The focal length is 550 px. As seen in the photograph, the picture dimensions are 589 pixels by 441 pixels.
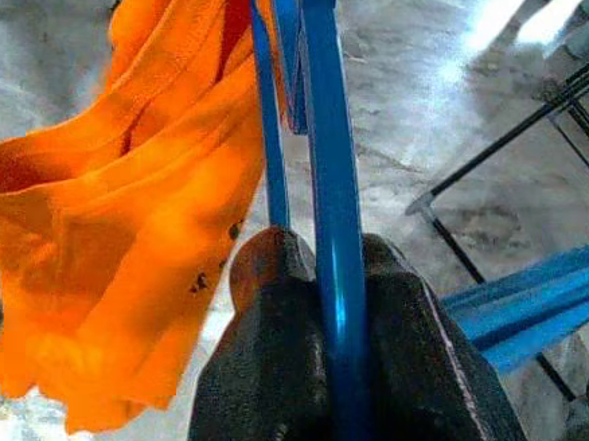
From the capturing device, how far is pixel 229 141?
195 mm

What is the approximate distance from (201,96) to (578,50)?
173.6 cm

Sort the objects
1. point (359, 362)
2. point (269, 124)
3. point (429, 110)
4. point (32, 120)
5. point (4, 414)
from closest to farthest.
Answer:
point (359, 362) < point (269, 124) < point (4, 414) < point (32, 120) < point (429, 110)

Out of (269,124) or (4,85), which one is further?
(4,85)

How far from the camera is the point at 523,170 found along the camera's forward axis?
1301 mm

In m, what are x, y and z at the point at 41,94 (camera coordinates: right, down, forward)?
(-0.400, -0.197, 0.856)

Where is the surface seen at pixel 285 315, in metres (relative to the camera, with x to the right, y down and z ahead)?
(-0.001, 0.012, 0.067)

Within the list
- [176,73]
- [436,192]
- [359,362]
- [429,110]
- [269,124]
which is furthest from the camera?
[429,110]

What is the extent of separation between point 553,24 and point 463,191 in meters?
0.853

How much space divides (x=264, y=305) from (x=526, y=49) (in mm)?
1700

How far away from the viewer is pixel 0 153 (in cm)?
22.7

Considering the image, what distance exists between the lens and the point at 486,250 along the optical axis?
112.9 cm

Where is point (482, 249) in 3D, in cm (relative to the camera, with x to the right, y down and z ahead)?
(38.4, 6.1, 112.5)

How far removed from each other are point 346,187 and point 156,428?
73.8cm

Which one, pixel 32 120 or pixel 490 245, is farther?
pixel 490 245

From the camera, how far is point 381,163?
1112mm

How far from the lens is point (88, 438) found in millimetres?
680

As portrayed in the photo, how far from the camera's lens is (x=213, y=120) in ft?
0.627

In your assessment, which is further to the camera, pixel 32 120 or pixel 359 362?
pixel 32 120

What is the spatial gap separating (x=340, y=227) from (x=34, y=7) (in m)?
1.023

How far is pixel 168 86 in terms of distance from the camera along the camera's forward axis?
7.60 inches

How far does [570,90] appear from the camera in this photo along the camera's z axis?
91.3cm

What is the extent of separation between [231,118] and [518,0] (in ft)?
5.687
